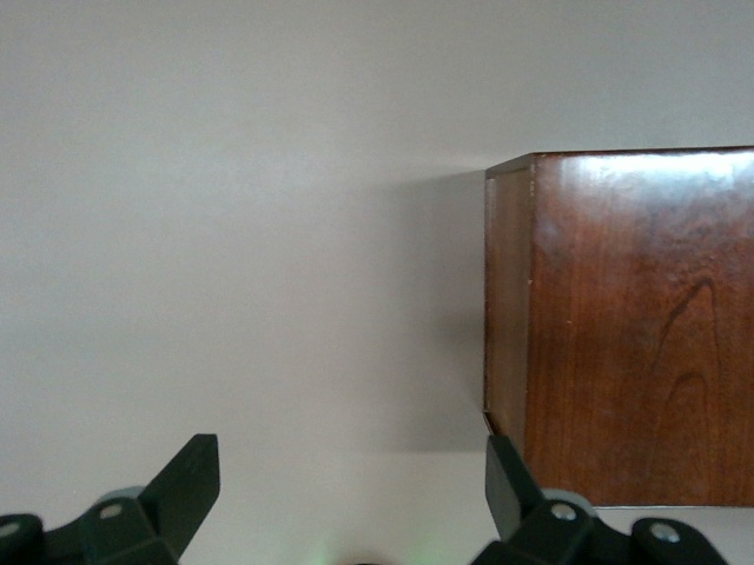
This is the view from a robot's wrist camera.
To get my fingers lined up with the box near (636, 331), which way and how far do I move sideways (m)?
right by 0.245 m
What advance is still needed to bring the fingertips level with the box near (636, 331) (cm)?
25.3 cm
